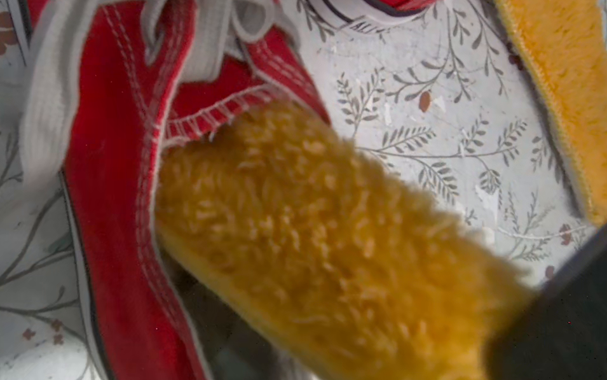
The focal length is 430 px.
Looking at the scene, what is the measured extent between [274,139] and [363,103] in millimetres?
135

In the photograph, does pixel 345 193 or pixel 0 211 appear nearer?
pixel 345 193

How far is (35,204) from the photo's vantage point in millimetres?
134

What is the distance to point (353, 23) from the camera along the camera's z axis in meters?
0.205

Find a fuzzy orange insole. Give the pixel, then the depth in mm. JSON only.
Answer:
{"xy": [321, 249], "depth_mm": 84}

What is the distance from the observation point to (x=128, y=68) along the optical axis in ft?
0.310

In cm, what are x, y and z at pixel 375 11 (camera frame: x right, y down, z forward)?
(2.7, -7.0, 19.1)

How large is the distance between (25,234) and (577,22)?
0.309 meters

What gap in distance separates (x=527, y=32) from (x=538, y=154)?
0.067m

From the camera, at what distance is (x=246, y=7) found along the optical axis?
10.4 centimetres

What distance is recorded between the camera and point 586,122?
0.956ft

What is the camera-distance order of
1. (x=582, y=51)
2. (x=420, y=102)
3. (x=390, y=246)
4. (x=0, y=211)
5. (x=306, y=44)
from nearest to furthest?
(x=390, y=246)
(x=0, y=211)
(x=306, y=44)
(x=420, y=102)
(x=582, y=51)

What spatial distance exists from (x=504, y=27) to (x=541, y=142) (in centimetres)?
6.7

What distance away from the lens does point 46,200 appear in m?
0.136

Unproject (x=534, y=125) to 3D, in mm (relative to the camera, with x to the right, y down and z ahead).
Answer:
(127, -36, 295)

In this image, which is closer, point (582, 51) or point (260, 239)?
point (260, 239)

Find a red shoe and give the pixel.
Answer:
(124, 163)

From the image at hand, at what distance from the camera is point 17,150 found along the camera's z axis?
0.130 m

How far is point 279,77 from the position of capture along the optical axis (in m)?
0.104
